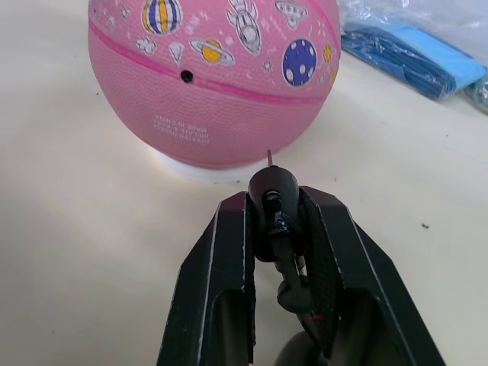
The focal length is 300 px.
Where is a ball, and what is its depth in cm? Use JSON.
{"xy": [217, 81], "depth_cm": 14.6}
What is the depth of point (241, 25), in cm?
13.9
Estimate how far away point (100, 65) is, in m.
0.17
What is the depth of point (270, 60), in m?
0.15
